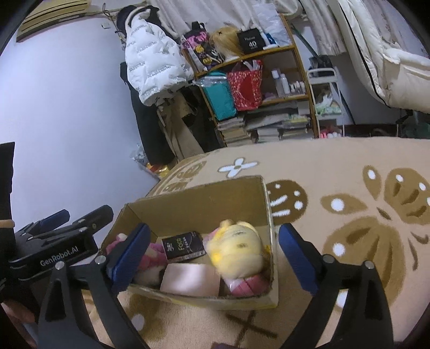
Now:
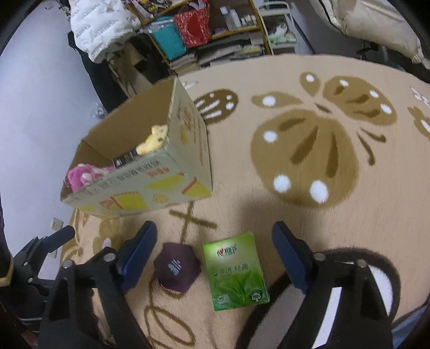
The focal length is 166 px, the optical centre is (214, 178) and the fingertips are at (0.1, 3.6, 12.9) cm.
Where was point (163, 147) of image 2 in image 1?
[266, 293]
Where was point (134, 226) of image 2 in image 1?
[178, 315]
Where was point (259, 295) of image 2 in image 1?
out of view
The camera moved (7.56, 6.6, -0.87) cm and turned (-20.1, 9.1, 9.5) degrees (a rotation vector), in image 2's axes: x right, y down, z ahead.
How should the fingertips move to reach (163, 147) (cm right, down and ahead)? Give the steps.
In image 1: (266, 293)
Lens distortion: too large to triangulate
Estimated depth ≈ 13.1 cm
Right of the camera ≈ -4.3 cm
Down from the camera ≈ -2.5 cm
From the fingertips = (right, down, depth) - fingertips = (-4.3, -2.5, 13.1) - (0.1, 3.6, 12.9) = (-4.4, -6.1, 0.2) cm
Between the fingers? no
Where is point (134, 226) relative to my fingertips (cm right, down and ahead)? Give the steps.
In image 1: (178, 315)
Lens distortion: too large to triangulate
Estimated depth ≈ 24.2 cm
Right of the camera ≈ -13.2 cm
Down from the camera ≈ 7.9 cm
From the fingertips = (right, down, depth) - fingertips = (-13.2, 7.9, 24.2) - (0.1, 3.6, 12.9) = (-13.3, 4.3, 11.3) cm
Between the fingers? no
